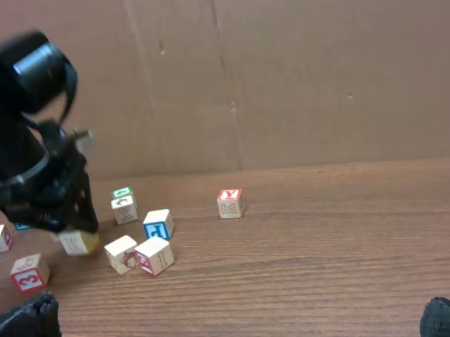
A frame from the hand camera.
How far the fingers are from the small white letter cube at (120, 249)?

approximately 36.6 cm

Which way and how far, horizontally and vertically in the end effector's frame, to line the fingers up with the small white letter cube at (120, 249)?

15.4 cm left, 17.8 cm down

